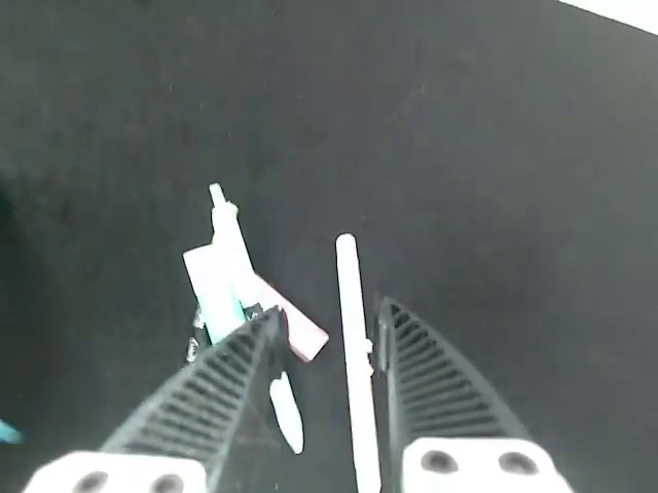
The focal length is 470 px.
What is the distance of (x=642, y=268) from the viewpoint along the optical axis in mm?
333

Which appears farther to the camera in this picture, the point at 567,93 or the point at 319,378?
the point at 567,93

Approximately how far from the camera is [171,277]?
0.253m

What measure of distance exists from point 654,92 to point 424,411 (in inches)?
16.33

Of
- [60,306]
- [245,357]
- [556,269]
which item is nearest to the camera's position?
[245,357]

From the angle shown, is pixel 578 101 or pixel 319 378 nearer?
pixel 319 378

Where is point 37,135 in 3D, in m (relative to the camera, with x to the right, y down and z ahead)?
(-0.155, -0.058, 0.254)

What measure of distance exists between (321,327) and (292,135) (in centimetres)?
12.1

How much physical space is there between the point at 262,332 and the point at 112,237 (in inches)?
6.55

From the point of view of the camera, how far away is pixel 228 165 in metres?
0.278

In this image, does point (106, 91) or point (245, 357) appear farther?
point (106, 91)

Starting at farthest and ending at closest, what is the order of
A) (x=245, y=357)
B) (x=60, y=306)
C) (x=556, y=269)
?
(x=556, y=269), (x=60, y=306), (x=245, y=357)

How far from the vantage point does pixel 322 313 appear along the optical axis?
10.57 inches

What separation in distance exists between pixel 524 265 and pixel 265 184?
0.179 metres

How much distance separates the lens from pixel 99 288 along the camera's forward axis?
0.243 meters

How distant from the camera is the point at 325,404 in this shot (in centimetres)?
25.6

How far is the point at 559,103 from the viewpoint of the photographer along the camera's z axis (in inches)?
13.89

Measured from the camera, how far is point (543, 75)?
1.167ft

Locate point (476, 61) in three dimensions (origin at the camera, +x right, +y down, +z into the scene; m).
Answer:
(0.113, -0.133, 0.344)

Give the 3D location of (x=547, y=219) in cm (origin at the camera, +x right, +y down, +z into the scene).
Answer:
(15.6, -1.5, 32.4)

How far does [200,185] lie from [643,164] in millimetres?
329

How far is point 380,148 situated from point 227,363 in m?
0.228

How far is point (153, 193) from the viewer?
0.263 metres
